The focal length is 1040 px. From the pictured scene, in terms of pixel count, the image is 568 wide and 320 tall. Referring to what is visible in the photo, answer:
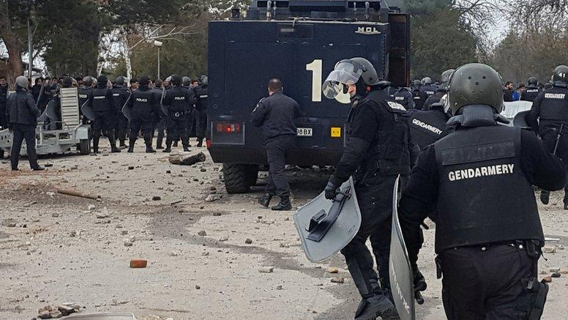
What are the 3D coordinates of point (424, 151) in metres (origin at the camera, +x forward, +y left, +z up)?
(5.04, -0.68, 0.04)

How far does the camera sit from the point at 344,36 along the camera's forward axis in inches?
585

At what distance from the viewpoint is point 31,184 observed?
18.1 metres

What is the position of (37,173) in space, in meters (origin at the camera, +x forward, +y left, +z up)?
(20.35, 4.85, -0.26)

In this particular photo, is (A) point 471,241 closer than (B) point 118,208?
Yes

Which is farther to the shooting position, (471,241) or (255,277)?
(255,277)

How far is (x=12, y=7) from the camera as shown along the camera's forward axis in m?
38.1

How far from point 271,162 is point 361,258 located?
7.05 meters

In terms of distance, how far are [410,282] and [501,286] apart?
494 millimetres

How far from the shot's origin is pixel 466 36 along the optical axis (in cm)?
5109

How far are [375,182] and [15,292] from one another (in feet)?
10.7

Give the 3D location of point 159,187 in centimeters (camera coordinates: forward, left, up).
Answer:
(1770, 212, -46)

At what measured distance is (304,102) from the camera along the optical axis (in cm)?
1499

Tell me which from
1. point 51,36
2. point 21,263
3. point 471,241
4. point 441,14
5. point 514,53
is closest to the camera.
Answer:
point 471,241

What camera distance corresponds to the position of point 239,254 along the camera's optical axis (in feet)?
35.1

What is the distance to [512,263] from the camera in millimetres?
4752

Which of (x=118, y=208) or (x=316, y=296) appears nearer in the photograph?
(x=316, y=296)

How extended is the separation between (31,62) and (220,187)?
1003 inches

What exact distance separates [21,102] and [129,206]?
5.81 metres

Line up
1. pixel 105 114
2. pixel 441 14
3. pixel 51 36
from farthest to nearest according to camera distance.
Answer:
pixel 441 14 → pixel 51 36 → pixel 105 114

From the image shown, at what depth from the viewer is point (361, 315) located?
24.2 feet

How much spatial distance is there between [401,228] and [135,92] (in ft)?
67.3

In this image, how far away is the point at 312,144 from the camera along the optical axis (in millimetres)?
14954
